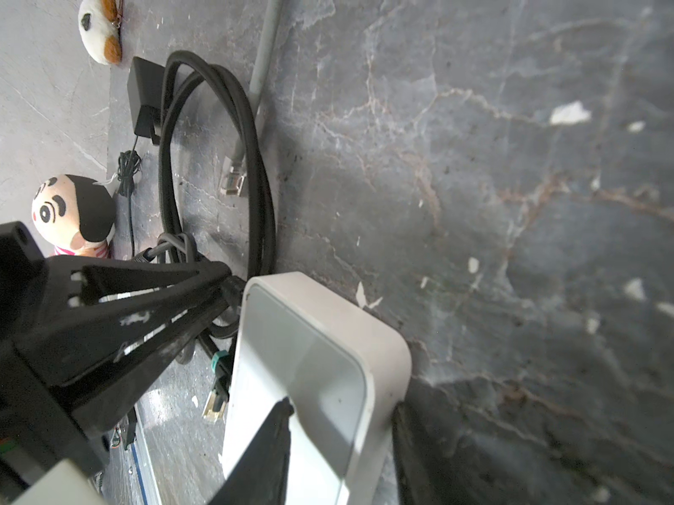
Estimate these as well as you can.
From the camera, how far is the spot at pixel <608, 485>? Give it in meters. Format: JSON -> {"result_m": 0.060}
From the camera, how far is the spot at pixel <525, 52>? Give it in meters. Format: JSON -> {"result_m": 0.068}
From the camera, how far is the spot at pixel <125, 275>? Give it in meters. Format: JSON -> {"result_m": 0.144}
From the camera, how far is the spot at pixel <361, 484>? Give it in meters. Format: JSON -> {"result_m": 0.088}
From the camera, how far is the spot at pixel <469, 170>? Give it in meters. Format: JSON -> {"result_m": 0.078}
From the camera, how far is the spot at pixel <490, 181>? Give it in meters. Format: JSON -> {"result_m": 0.074}
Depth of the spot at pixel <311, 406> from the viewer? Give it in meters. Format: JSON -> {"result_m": 0.093}
